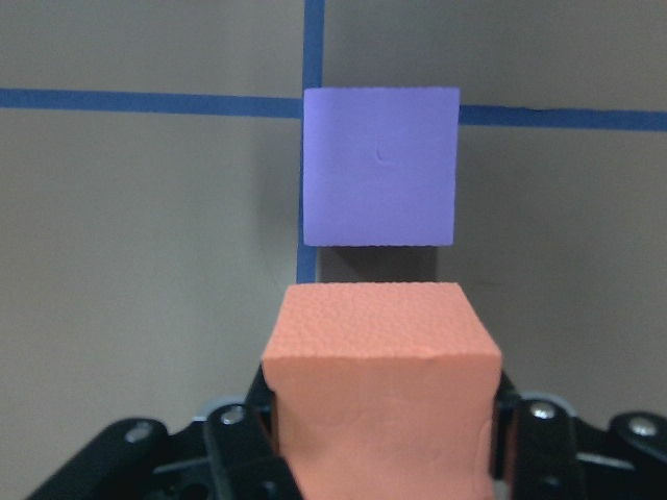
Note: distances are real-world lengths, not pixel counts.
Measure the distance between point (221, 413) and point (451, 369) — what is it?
0.058 meters

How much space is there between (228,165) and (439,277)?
125 mm

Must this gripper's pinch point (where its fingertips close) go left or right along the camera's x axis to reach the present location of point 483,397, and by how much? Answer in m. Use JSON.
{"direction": "right", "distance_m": 0.025}

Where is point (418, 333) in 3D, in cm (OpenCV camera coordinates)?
(2.1, 2.4, 13.4)

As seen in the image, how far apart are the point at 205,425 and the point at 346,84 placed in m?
0.188

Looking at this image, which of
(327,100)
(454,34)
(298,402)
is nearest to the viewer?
(298,402)

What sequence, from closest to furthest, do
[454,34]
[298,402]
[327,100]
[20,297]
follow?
[298,402] < [327,100] < [454,34] < [20,297]

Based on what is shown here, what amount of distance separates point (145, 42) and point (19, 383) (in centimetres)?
19.9

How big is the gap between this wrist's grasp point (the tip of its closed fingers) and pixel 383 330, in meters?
0.028

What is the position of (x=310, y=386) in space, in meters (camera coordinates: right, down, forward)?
(-0.008, 0.036, 0.126)

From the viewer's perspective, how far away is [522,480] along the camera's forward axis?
3.07 inches

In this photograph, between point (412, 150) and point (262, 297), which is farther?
point (262, 297)

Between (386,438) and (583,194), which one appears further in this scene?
(583,194)

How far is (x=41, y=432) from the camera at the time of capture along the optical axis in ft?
0.903

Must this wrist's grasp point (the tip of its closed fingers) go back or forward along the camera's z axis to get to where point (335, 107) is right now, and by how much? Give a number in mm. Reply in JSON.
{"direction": "forward", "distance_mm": 25}

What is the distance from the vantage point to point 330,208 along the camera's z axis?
190 millimetres

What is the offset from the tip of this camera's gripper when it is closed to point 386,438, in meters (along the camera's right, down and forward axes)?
(0.000, 0.012, -0.029)

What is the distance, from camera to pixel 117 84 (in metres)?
0.248

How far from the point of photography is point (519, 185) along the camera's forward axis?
0.822 feet

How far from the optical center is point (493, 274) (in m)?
0.257

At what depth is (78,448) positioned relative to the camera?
0.907 ft

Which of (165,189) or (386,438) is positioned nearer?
(386,438)

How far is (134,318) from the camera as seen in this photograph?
10.44 inches

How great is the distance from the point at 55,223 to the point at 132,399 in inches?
4.12

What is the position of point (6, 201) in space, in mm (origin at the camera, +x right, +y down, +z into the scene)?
(-178, -25, 258)

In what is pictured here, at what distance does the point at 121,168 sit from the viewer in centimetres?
25.4

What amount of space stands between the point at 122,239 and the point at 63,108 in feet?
0.239
